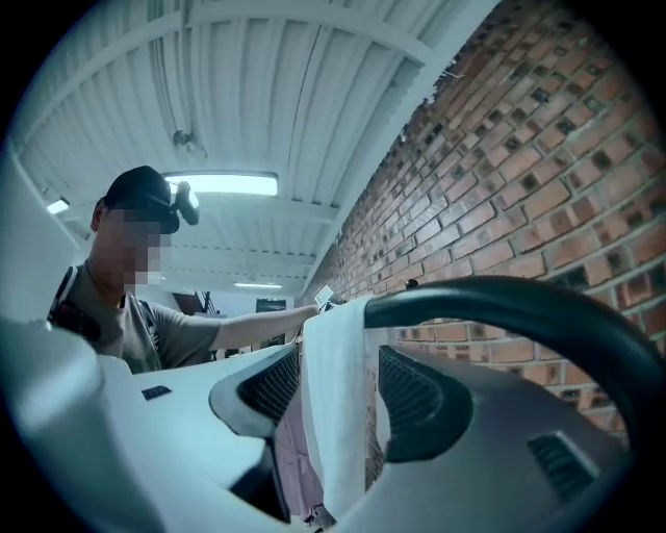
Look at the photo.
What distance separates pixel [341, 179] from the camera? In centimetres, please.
151.7cm from the camera.

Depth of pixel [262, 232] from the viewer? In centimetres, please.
Its depth is about 234.2cm.

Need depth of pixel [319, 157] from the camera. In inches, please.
49.6in.

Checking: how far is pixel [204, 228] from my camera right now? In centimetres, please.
Roughly 205.7cm.

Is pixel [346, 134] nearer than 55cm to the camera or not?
No.

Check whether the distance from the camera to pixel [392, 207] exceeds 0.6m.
Yes.

